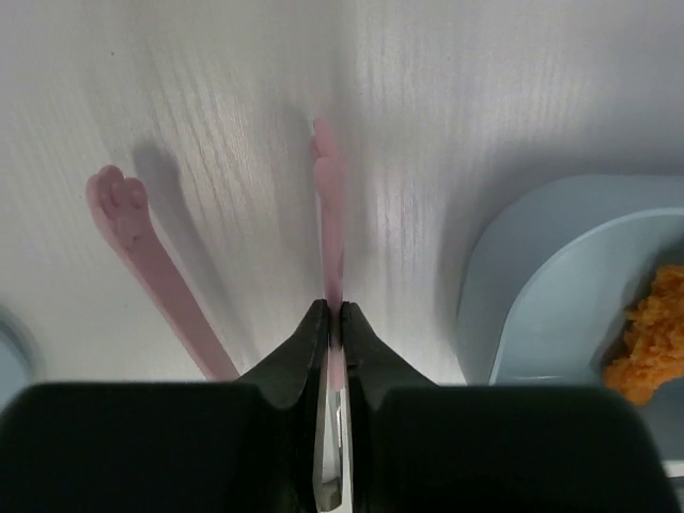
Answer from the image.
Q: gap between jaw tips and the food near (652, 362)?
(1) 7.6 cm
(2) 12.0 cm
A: 2
